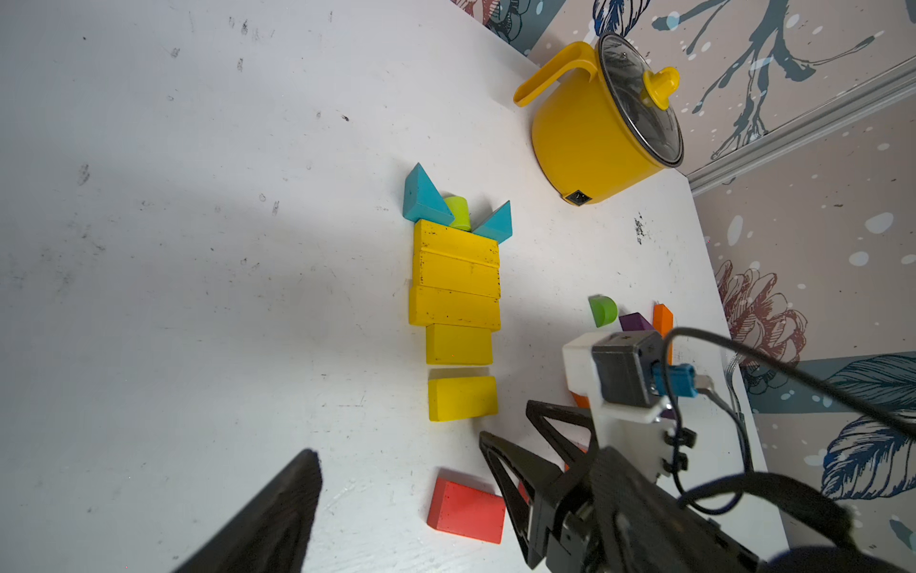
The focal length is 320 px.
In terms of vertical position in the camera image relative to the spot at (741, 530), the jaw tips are further up.
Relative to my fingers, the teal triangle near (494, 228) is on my right.
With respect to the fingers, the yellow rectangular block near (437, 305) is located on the left.
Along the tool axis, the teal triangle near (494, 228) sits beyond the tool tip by 24.6 centimeters.
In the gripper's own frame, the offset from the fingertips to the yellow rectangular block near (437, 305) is 1.6 centimeters to the left, 5.5 centimeters down and 17.5 centimeters forward.
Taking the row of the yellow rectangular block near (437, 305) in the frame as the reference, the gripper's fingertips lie below it.
